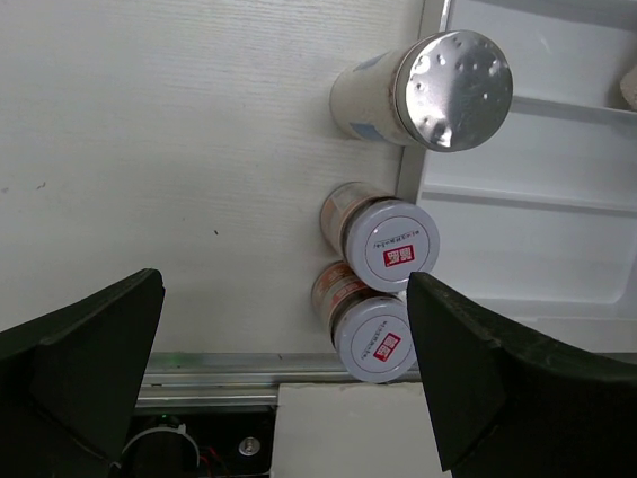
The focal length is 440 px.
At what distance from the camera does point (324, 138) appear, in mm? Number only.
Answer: 357
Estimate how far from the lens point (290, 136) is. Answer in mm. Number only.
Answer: 351
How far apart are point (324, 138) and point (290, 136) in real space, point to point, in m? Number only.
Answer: 0.028
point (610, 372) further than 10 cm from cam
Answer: No.
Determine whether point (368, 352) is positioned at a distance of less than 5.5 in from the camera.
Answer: No.
